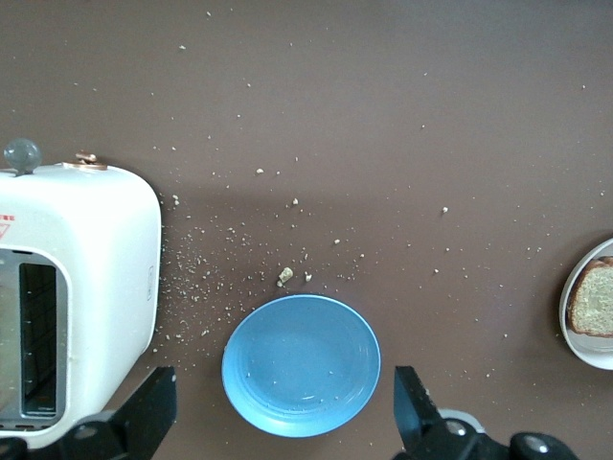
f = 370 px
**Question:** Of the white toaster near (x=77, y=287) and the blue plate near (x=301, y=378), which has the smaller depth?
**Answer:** Pretty sure it's the white toaster.

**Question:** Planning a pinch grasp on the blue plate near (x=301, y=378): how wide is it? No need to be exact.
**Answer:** Roughly 20 cm.

